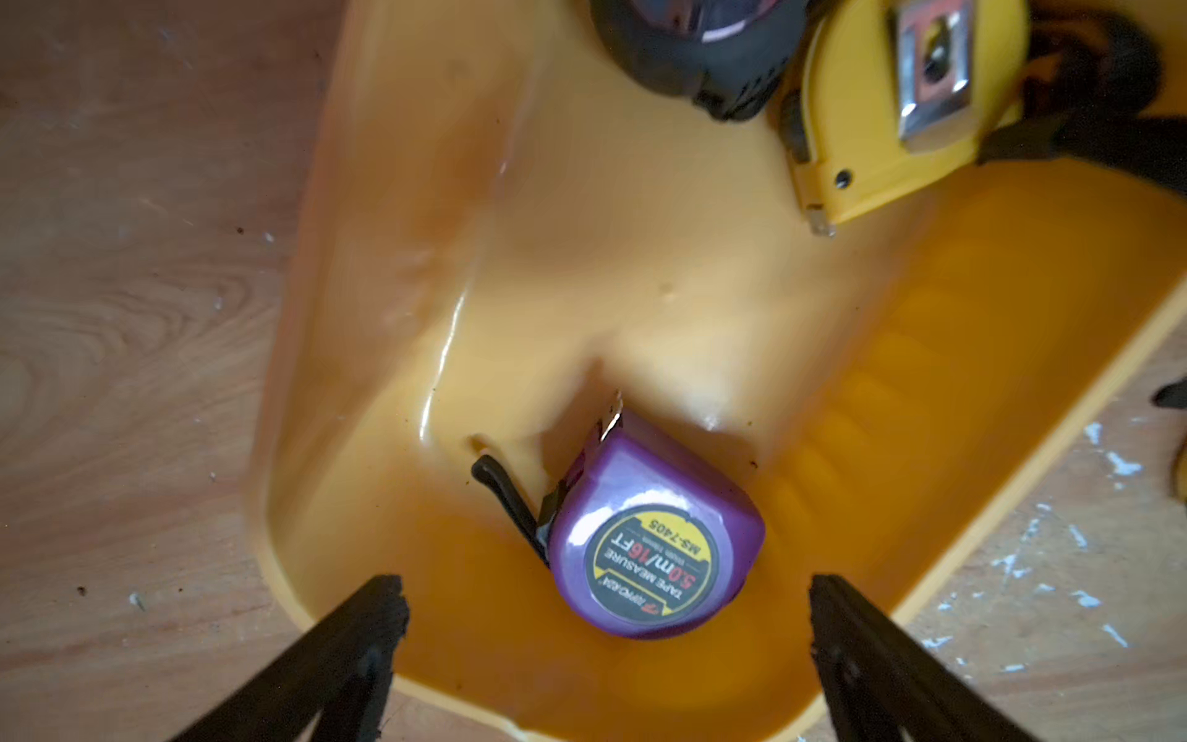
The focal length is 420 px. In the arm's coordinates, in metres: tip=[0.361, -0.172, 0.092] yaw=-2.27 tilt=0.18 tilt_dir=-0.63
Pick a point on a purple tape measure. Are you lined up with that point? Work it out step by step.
Purple tape measure: at (648, 552)
Where the gripper would land: (597, 486)
Gap right in the picture ≈ 0.017 m
Gap up in the picture ≈ -0.023 m
Picture right, in the arm's axes = (cos(yaw), sin(yaw)) = (cos(-2.27), sin(-2.27)) = (-0.644, -0.765)
Picture up, in the arm's axes = (-sin(yaw), cos(yaw)) = (0.765, -0.644)
Move = gap right × picture right + gap up × picture up = 0.017 × (-0.644, -0.765) + (-0.023) × (0.765, -0.644) = (-0.029, 0.002) m
Target = tip + move = (0.361, -0.172) + (-0.029, 0.002) = (0.332, -0.170) m
Length of the move = √((-0.029)² + 0.002²) = 0.029 m
Lined up (within 0.02 m)? 0.029 ≥ 0.02, so no
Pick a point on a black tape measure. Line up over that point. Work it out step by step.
Black tape measure: at (700, 39)
Where the gripper would land: (597, 486)
Gap right in the picture ≈ 0.024 m
Gap up in the picture ≈ 0.116 m
Picture right, in the arm's axes = (cos(yaw), sin(yaw)) = (cos(-2.27), sin(-2.27)) = (-0.644, -0.765)
Picture up, in the arm's axes = (-sin(yaw), cos(yaw)) = (0.765, -0.644)
Move = gap right × picture right + gap up × picture up = 0.024 × (-0.644, -0.765) + 0.116 × (0.765, -0.644) = (0.073, -0.093) m
Target = tip + move = (0.361, -0.172) + (0.073, -0.093) = (0.434, -0.265) m
Length of the move = √(0.073² + (-0.093)²) = 0.118 m
Lined up to begin with (within 0.02 m)? 0.118 ≥ 0.02, so no
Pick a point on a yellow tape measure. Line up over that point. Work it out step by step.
Yellow tape measure: at (899, 109)
Where the gripper would land: (597, 486)
Gap right in the picture ≈ 0.081 m
Gap up in the picture ≈ 0.105 m
Picture right, in the arm's axes = (cos(yaw), sin(yaw)) = (cos(-2.27), sin(-2.27)) = (-0.644, -0.765)
Picture up, in the arm's axes = (-sin(yaw), cos(yaw)) = (0.765, -0.644)
Move = gap right × picture right + gap up × picture up = 0.081 × (-0.644, -0.765) + 0.105 × (0.765, -0.644) = (0.028, -0.130) m
Target = tip + move = (0.361, -0.172) + (0.028, -0.130) = (0.389, -0.302) m
Length of the move = √(0.028² + (-0.130)²) = 0.133 m
Lined up to begin with (within 0.02 m)? 0.133 ≥ 0.02, so no
